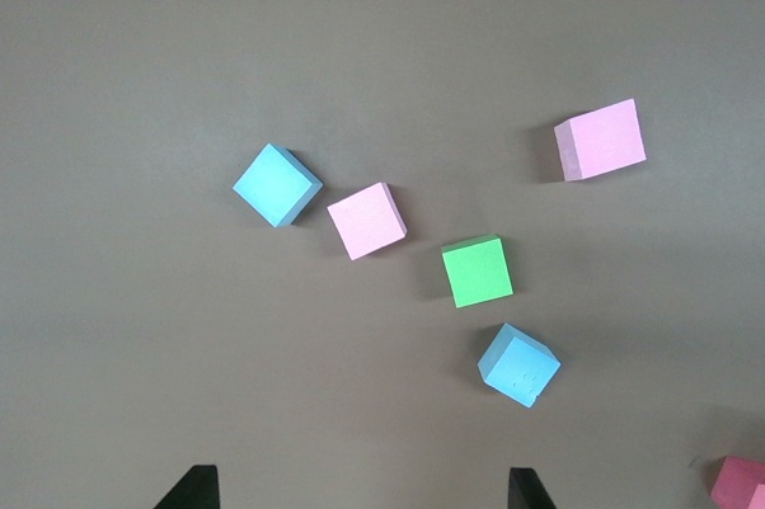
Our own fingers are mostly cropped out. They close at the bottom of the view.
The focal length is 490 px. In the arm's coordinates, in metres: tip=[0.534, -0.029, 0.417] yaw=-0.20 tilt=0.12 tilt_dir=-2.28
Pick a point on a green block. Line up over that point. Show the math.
Green block: pixel (473, 260)
Going straight down, the gripper lands at: (406, 293)
Error right in the image: about 0.071 m
Error up in the image: about 0.044 m
Image right, in the arm's axes = (cos(yaw), sin(yaw)) = (cos(-0.20), sin(-0.20)) = (0.980, -0.199)
Image up, in the arm's axes = (-sin(yaw), cos(yaw)) = (0.199, 0.980)
Move = error right * image right + error up * image up = 0.071 * (0.980, -0.199) + 0.044 * (0.199, 0.980) = (0.078, 0.029) m
New position = tip + move = (0.534, -0.029) + (0.078, 0.029) = (0.612, 0.000) m
Length of the move = sqrt(0.078^2 + 0.029^2) = 0.083 m
Lined up to begin with (within 0.02 m)? 0.083 >= 0.02, so no
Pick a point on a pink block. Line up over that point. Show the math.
Pink block: pixel (600, 140)
Going straight down, the gripper lands at: (406, 293)
Error right in the image: about 0.191 m
Error up in the image: about 0.159 m
Image right, in the arm's axes = (cos(yaw), sin(yaw)) = (cos(-0.20), sin(-0.20)) = (0.980, -0.199)
Image up, in the arm's axes = (-sin(yaw), cos(yaw)) = (0.199, 0.980)
Move = error right * image right + error up * image up = 0.191 * (0.980, -0.199) + 0.159 * (0.199, 0.980) = (0.219, 0.118) m
New position = tip + move = (0.534, -0.029) + (0.219, 0.118) = (0.753, 0.089) m
Length of the move = sqrt(0.219^2 + 0.118^2) = 0.249 m
Lined up to begin with (within 0.02 m)? 0.249 >= 0.02, so no
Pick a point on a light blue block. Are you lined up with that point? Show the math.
Light blue block: pixel (519, 364)
Going straight down, the gripper lands at: (406, 293)
Error right in the image: about 0.122 m
Error up in the image: about -0.069 m
Image right, in the arm's axes = (cos(yaw), sin(yaw)) = (cos(-0.20), sin(-0.20)) = (0.980, -0.199)
Image up, in the arm's axes = (-sin(yaw), cos(yaw)) = (0.199, 0.980)
Move = error right * image right + error up * image up = 0.122 * (0.980, -0.199) + (-0.069) * (0.199, 0.980) = (0.106, -0.092) m
New position = tip + move = (0.534, -0.029) + (0.106, -0.092) = (0.640, -0.121) m
Length of the move = sqrt(0.106^2 + (-0.092)^2) = 0.140 m
Lined up (within 0.02 m)? 0.140 >= 0.02, so no
